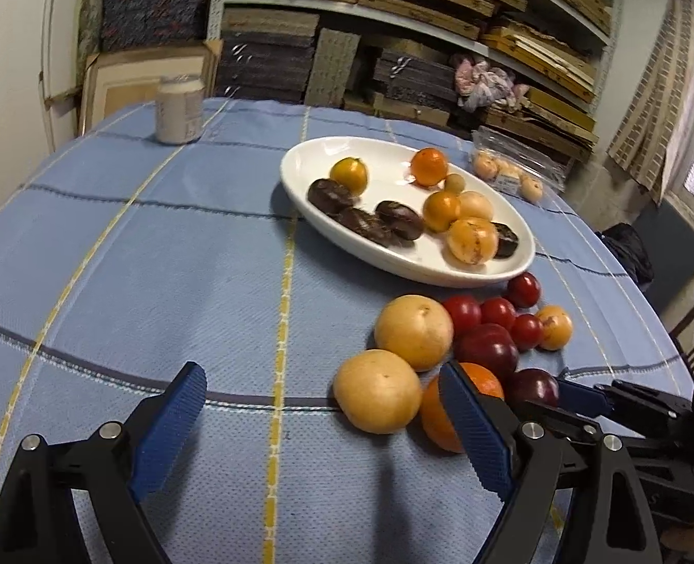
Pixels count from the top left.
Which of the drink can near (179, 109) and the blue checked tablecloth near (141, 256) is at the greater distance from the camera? The drink can is further away.
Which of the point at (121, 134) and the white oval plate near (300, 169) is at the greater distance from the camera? The point at (121, 134) is further away.
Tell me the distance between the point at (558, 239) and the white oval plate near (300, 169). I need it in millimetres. Roughly 377 millimetres in a straight line.
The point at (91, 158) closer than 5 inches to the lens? no
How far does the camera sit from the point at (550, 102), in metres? Approximately 1.120 metres.
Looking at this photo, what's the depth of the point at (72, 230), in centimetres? The point at (72, 230) sits about 19.3 centimetres away.
